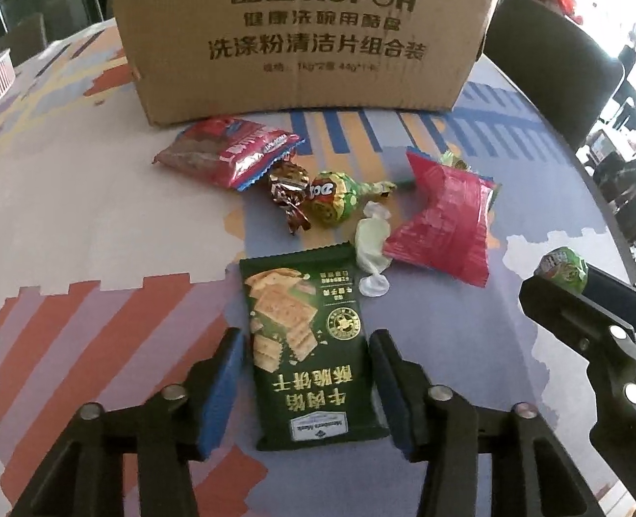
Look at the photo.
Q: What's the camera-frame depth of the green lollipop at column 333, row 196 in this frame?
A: About 13.3 cm.
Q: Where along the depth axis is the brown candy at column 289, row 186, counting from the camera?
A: The camera is 14.0 cm from the brown candy at column 289, row 186.
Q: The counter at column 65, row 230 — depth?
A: The counter at column 65, row 230 sits about 13.9 cm away.
